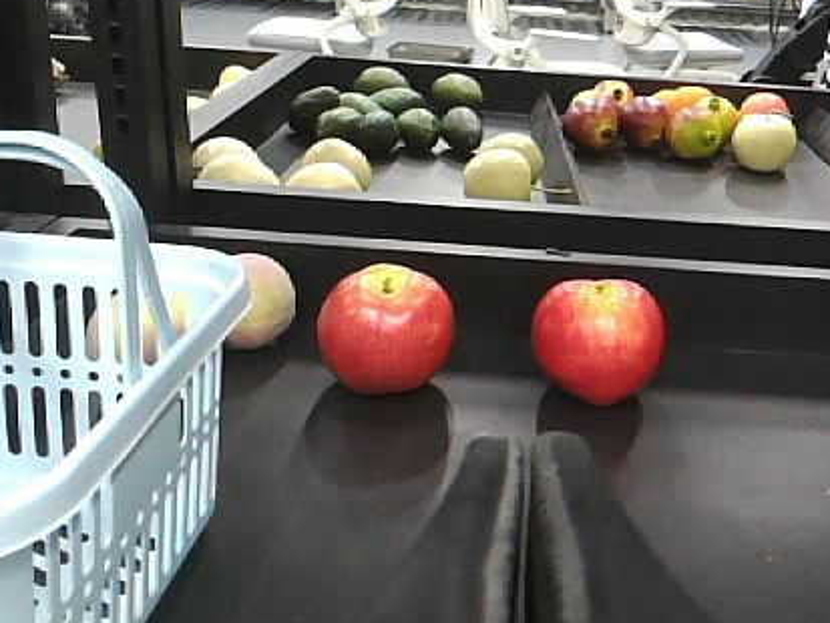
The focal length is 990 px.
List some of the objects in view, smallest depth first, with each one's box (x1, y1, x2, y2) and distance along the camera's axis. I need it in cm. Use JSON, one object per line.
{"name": "red apple", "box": [316, 263, 454, 394], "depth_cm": 68.8}
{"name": "red apple", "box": [533, 279, 665, 406], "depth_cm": 69.7}
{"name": "yellow-green fruit", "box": [199, 153, 279, 185], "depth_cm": 97.7}
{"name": "yellow-green fruit", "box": [285, 161, 362, 191], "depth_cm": 98.6}
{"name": "yellow-green fruit", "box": [464, 149, 533, 201], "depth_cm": 105.7}
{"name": "yellow-green fruit", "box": [299, 139, 372, 189], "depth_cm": 106.7}
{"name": "yellow-green fruit", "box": [476, 133, 545, 183], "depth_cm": 113.8}
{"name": "dark red apple", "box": [563, 94, 619, 153], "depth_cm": 136.5}
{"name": "dark red apple", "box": [619, 96, 669, 149], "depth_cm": 140.2}
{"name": "red apple", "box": [736, 92, 790, 119], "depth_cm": 149.2}

